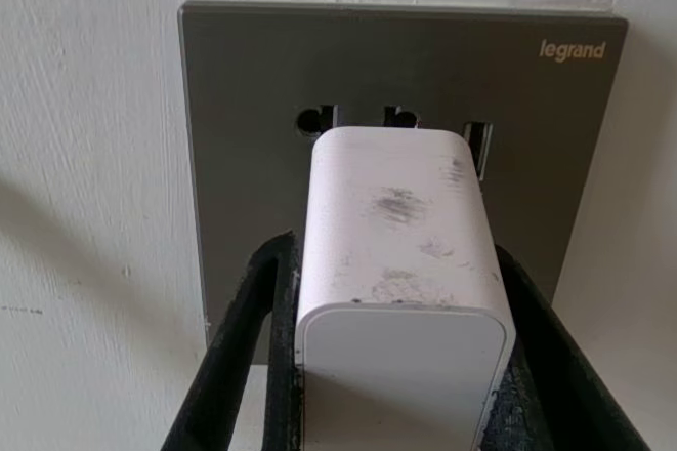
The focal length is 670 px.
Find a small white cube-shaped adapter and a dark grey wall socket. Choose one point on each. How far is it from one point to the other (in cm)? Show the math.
Small white cube-shaped adapter: at (403, 309), depth: about 9.2 cm
Dark grey wall socket: at (499, 75), depth: about 13.4 cm
Offset across the image: about 5.2 cm
Depth offset = 13.4 - 9.2 = 4.2 cm
Distance = sqrt(offset across the image^2 + depth offset^2) = sqrt(5.2^2 + 4.2^2) = 6.7 cm
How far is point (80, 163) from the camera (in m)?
0.15
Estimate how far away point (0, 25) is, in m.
0.13
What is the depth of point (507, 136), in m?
0.14
